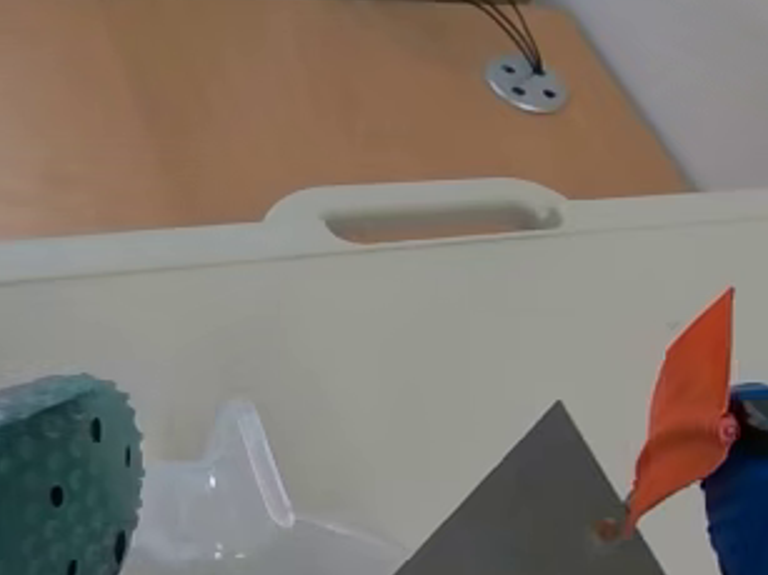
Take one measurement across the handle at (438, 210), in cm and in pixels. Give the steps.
Physical span ~ 12.4 cm
Edges: (263, 219), (563, 205)
Span in pixels = sqrt((563 - 263)**2 + (219 - 205)**2) = 300 px
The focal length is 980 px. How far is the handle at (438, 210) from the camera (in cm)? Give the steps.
Depth = focal length * physical span / span in pixels = 980 * 12.4 / 300 = 40.5 cm
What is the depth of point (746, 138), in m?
0.771
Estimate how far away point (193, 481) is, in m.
0.290
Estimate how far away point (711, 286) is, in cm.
41.2
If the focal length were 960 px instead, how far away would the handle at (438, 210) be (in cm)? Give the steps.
Depth = focal length * physical span / span in pixels = 960 * 12.4 / 300 = 39.7 cm
